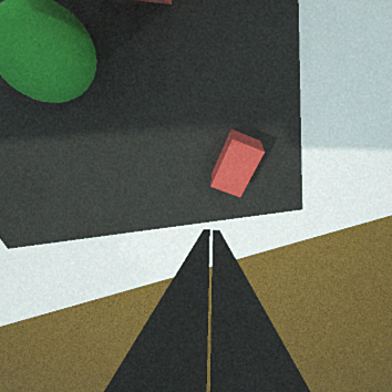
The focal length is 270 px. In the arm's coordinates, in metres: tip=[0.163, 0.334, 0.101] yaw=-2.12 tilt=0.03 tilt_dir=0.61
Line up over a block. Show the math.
Block: pixel (236, 163)
Where the gripper would land: (216, 147)
Error right in the image: about 0.015 m
Error up in the image: about -0.002 m
Image right, in the arm's axes = (cos(yaw), sin(yaw)) = (cos(-2.12), sin(-2.12)) = (-0.522, -0.853)
Image up, in the arm's axes = (-sin(yaw), cos(yaw)) = (0.853, -0.522)
Move = error right * image right + error up * image up = 0.015 * (-0.522, -0.853) + (-0.002) * (0.853, -0.522) = (-0.010, -0.012) m
Target = tip + move = (0.163, 0.334) + (-0.010, -0.012) = (0.153, 0.322) m
Distance to move = sqrt((-0.010)^2 + (-0.012)^2) = 0.016 m
Lined up before moving (within 0.02 m)? 0.016 < 0.02, so yes
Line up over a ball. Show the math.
Ball: pixel (41, 49)
Where the gripper would land: (216, 147)
Error right in the image: about -0.093 m
Error up in the image: about 0.071 m
Image right, in the arm's axes = (cos(yaw), sin(yaw)) = (cos(-2.12), sin(-2.12)) = (-0.522, -0.853)
Image up, in the arm's axes = (-sin(yaw), cos(yaw)) = (0.853, -0.522)
Move = error right * image right + error up * image up = -0.093 * (-0.522, -0.853) + 0.071 * (0.853, -0.522) = (0.109, 0.042) m
Target = tip + move = (0.163, 0.334) + (0.109, 0.042) = (0.272, 0.376) m
Distance to move = sqrt(0.109^2 + 0.042^2) = 0.117 m
Lined up before moving (within 0.02 m)? 0.117 >= 0.02, so no
